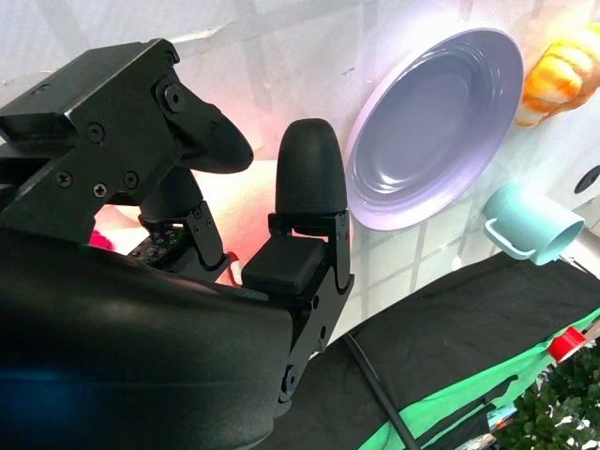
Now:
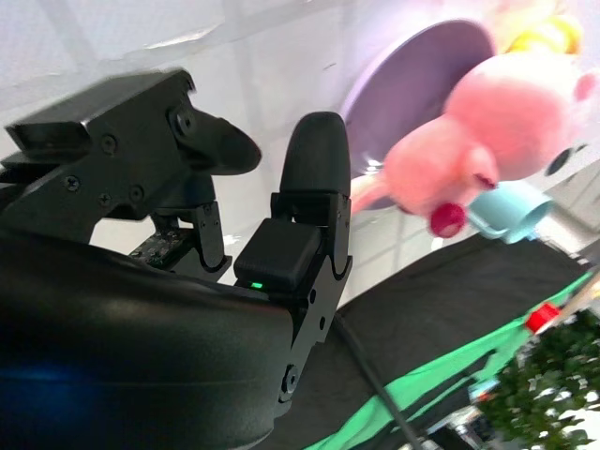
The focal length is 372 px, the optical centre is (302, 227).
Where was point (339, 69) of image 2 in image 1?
[359, 75]
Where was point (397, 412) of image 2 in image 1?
[412, 440]
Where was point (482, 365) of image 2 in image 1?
[502, 391]
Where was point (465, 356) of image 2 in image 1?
[484, 382]
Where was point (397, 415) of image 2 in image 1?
[411, 443]
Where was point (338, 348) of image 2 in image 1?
[350, 370]
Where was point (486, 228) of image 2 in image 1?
[511, 248]
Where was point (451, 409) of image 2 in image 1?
[467, 436]
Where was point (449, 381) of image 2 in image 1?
[466, 407]
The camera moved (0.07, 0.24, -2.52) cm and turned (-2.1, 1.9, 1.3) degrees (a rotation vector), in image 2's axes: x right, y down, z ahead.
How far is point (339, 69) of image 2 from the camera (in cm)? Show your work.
In image 1: (359, 75)
Lens distortion: small
Corrected for the turn = (359, 75) rotated by (2.1, -1.9, -1.3) degrees = (344, 58)
Disparity in y = 58 - 69 = -11 px
Pixels from centre = 58 - 227 = -169 px
Depth = (focal length · move down - pixels from centre · move ahead) / disparity = (372 · 0.24 - (-169) · (-2.52)) / (-11) = (89.28 - 425.88) / (-11) = -336.6 / (-11) = 30.6 cm
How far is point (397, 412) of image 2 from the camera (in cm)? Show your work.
In image 1: (412, 440)
Lens distortion: small
Corrected for the turn = (412, 440) rotated by (2.1, -1.9, -1.3) degrees = (401, 418)
Disparity in y = 418 - 412 = 6 px, too small to triangulate
Depth by eye ≈ 72.8 cm
